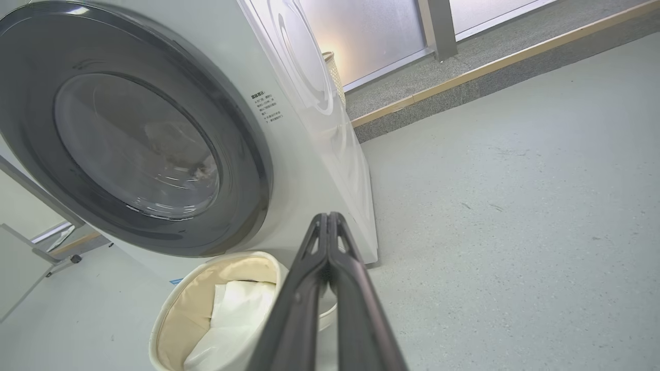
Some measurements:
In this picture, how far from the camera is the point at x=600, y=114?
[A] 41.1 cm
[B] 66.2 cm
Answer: [B] 66.2 cm
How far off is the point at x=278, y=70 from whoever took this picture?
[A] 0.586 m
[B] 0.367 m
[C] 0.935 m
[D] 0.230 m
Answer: [B] 0.367 m
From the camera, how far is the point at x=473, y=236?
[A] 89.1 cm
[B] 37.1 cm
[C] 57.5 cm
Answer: [C] 57.5 cm
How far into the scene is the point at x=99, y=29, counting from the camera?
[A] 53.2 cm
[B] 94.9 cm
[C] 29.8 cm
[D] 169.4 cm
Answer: [C] 29.8 cm
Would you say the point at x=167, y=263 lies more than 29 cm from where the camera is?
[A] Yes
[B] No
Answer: [A] Yes
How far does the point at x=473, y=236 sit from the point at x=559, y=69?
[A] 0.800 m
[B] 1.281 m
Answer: [A] 0.800 m
